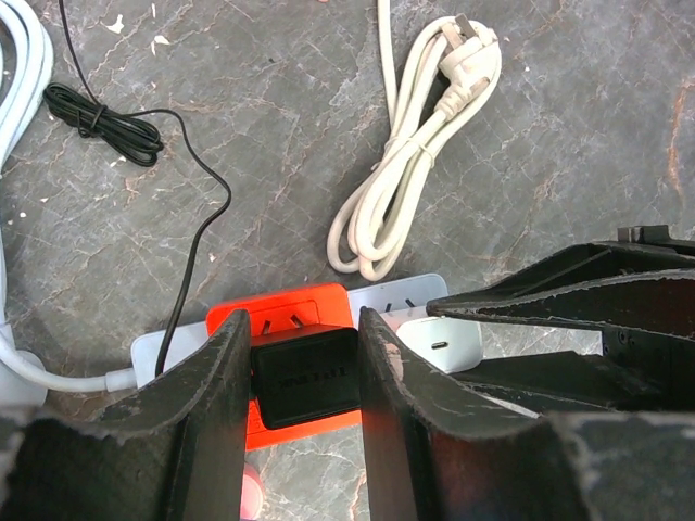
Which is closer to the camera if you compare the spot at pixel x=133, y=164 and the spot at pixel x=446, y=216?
The spot at pixel x=133, y=164 and the spot at pixel x=446, y=216 differ in depth, and the closer of them is the spot at pixel x=133, y=164.
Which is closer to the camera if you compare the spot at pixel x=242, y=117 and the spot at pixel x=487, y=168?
The spot at pixel x=242, y=117 and the spot at pixel x=487, y=168 differ in depth, and the closer of them is the spot at pixel x=242, y=117.
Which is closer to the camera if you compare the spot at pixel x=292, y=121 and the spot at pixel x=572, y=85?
The spot at pixel x=292, y=121 and the spot at pixel x=572, y=85 differ in depth, and the closer of them is the spot at pixel x=292, y=121.
